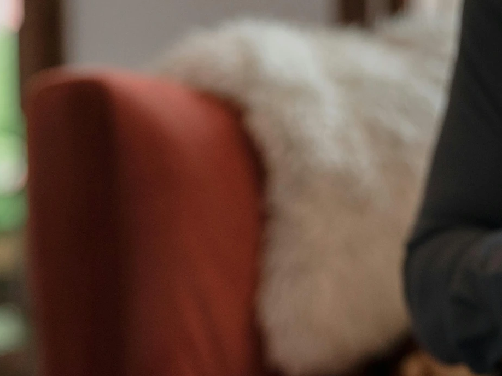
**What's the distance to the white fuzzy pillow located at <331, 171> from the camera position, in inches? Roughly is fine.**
90

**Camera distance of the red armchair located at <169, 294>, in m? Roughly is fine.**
2.17

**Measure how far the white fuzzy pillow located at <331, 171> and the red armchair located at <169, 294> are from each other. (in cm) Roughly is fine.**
25

